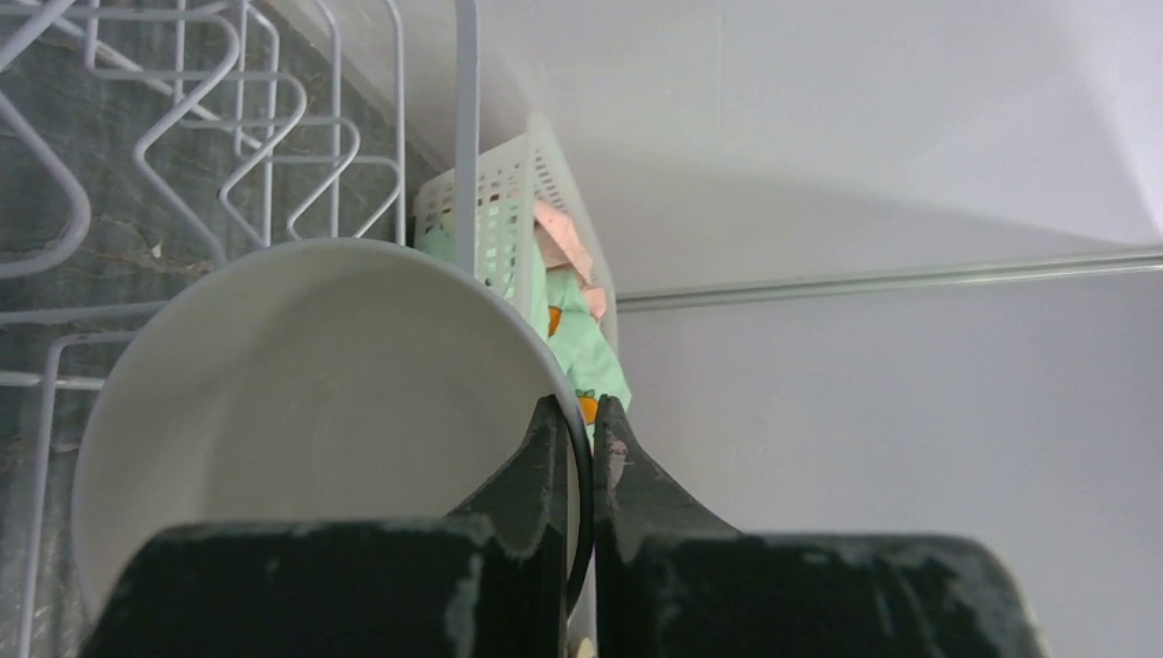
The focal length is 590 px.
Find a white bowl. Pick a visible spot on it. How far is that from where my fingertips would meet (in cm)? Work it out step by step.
Where the fingertips would meet: pixel (583, 405), depth ≈ 14.9 cm
White bowl: pixel (321, 394), depth ≈ 16.2 cm
Forward = object depth - fingertip depth = 16.2 - 14.9 = 1.3 cm
Right of the fingertips ≈ -7.2 cm
Down from the fingertips ≈ -0.1 cm
Straight-line distance = √(forward² + right² + down²) = √(1.3² + (-7.2)² + (-0.1)²) = 7.3 cm
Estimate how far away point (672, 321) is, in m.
1.028
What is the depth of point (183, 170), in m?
0.244
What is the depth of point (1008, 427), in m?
0.901
